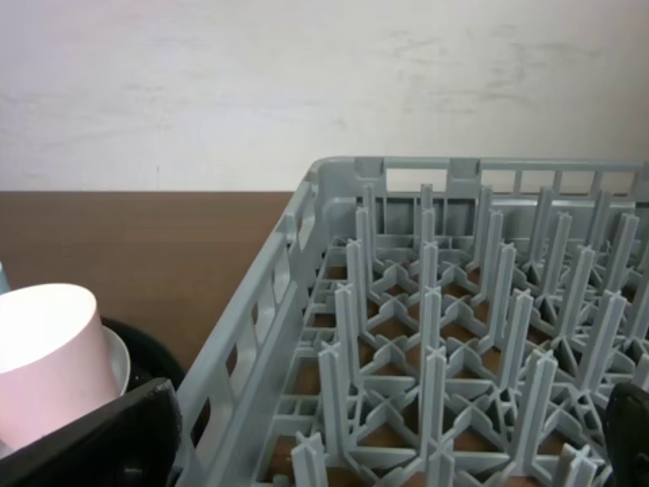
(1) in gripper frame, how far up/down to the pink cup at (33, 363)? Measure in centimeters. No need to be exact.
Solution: 7cm down.
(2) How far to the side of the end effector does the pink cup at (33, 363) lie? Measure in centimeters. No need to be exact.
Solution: 17cm to the left.
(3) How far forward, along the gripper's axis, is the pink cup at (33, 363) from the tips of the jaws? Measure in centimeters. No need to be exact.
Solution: ~10cm.
